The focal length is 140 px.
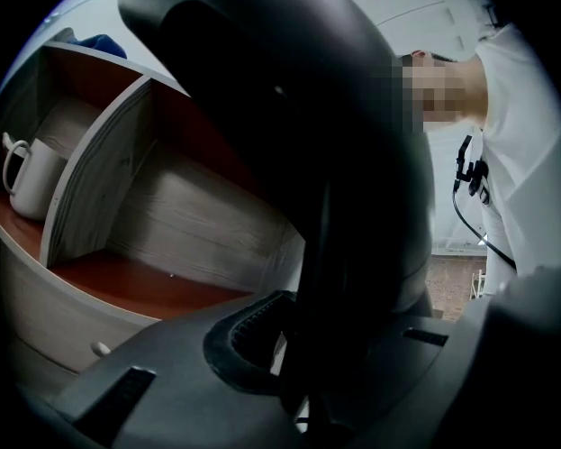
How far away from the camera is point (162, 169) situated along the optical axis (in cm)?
19.4

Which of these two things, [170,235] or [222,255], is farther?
[222,255]

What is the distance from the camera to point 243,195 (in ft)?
0.933

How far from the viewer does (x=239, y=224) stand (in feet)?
0.923

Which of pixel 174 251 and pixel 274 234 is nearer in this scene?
pixel 174 251

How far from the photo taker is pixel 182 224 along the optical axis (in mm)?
218

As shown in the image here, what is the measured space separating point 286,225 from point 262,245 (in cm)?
7.2

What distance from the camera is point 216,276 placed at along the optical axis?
24.8cm

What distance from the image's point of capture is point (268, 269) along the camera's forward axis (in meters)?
0.303

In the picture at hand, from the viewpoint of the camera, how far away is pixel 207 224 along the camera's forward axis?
244mm

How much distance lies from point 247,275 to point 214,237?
10.8 cm

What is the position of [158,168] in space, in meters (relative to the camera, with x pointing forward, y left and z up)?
(0.189, 0.223, 0.103)

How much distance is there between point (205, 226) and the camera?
0.796 feet

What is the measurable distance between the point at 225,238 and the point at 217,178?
0.401ft

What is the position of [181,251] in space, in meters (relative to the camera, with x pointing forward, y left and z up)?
(0.215, 0.182, -0.051)

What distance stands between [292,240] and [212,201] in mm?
176

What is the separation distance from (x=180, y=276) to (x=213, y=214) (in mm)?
135

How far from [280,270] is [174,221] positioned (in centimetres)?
22.5

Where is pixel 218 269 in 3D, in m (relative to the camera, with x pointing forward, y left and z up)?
(0.251, 0.124, -0.090)

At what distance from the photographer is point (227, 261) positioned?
263mm
